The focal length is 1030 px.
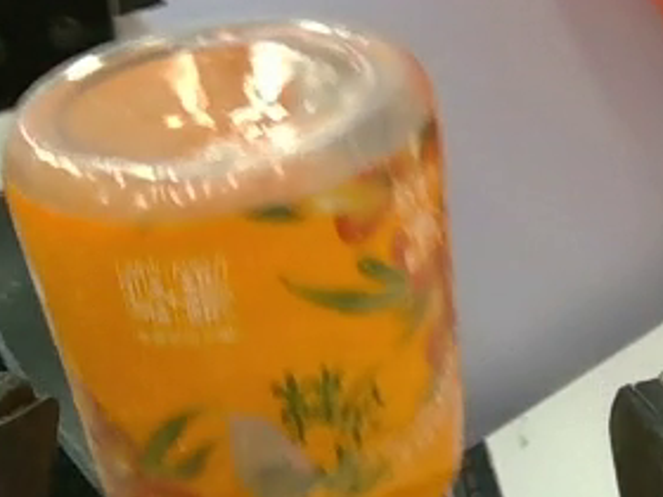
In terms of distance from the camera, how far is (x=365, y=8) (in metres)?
0.697

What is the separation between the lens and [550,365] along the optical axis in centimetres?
82.1

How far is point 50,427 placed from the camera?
154 millimetres

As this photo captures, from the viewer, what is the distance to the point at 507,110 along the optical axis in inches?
28.81

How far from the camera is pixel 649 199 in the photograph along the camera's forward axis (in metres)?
0.768

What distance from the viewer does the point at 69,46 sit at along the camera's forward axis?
0.246 meters

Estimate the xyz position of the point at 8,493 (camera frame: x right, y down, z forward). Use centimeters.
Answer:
(-4.1, 3.2, 13.2)

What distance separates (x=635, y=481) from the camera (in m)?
0.140

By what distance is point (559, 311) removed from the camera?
0.801 meters

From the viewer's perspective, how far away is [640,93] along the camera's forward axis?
2.406ft
